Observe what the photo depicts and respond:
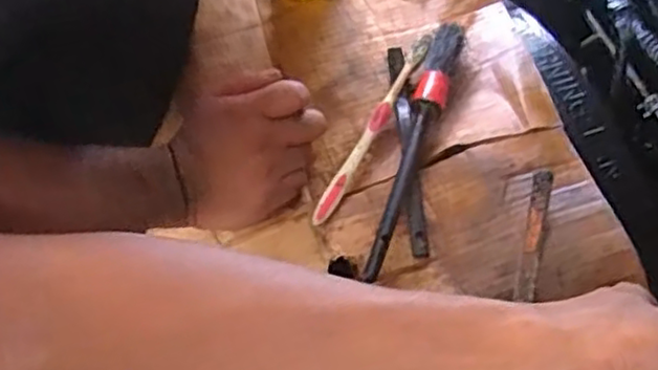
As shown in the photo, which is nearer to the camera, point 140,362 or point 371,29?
point 140,362

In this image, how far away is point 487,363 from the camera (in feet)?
1.168

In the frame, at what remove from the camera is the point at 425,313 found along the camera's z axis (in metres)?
0.359

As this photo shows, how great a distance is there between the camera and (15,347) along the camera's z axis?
0.309m

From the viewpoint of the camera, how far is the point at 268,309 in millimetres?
341

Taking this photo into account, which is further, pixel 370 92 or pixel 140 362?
pixel 370 92

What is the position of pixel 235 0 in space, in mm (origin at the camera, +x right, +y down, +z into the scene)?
(-83, -163, 627)

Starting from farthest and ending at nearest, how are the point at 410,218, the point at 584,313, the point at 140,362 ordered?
1. the point at 410,218
2. the point at 584,313
3. the point at 140,362

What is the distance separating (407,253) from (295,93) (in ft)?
0.450

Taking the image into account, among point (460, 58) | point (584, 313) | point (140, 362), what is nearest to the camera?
point (140, 362)

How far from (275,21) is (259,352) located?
0.348 metres

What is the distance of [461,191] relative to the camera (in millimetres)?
503

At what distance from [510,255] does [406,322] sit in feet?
0.482

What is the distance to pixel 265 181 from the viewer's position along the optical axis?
520 mm

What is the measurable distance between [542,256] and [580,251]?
0.025m

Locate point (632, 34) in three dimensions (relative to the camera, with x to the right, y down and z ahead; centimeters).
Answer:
(25.1, -12.5, 58.0)

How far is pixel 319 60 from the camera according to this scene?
58.1 centimetres

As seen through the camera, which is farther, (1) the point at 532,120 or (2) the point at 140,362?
(1) the point at 532,120

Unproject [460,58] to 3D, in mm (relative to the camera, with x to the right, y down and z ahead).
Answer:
(105, -101, 561)

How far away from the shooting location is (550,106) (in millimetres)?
531

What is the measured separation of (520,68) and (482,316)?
0.268 m

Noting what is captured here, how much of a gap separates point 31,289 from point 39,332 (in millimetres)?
19

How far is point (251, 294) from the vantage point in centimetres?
34.1
